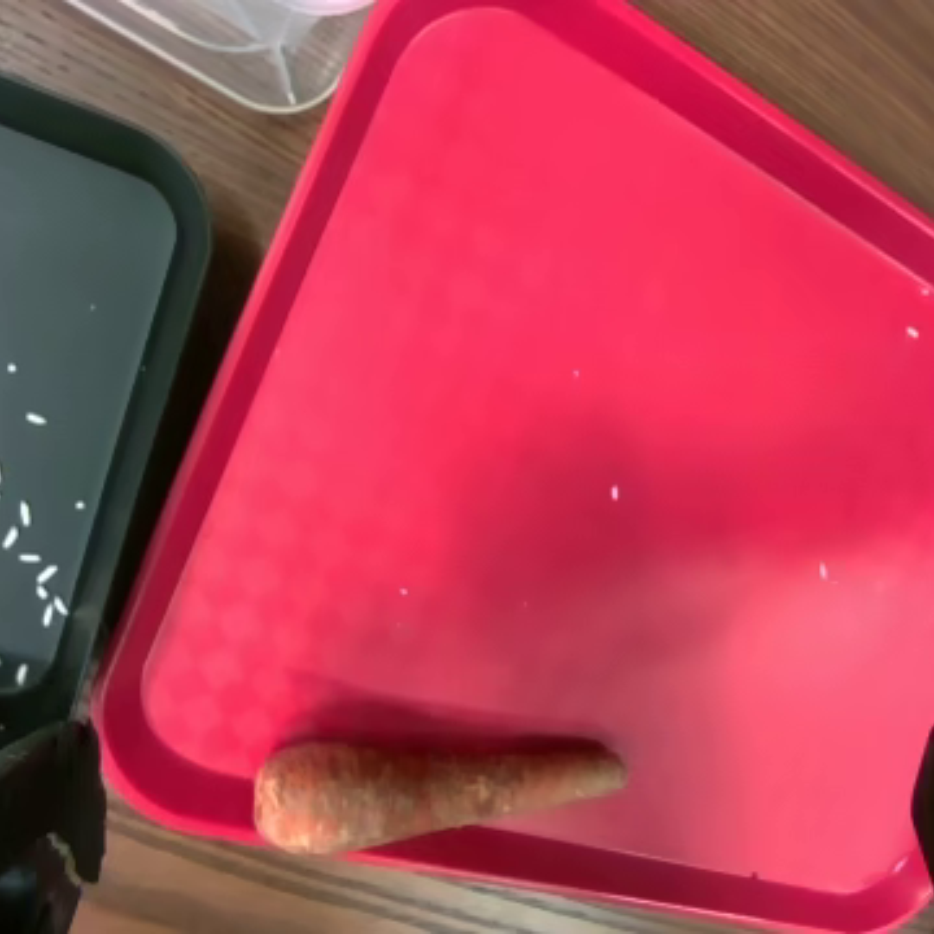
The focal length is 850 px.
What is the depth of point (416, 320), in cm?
27.0
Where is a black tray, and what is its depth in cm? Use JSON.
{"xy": [50, 208], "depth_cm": 23.0}
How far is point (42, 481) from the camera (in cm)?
24.7
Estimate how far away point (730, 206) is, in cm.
29.6
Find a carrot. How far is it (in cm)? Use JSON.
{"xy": [439, 790], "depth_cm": 29.0}
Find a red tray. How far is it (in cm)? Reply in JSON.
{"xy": [722, 390], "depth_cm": 31.4}
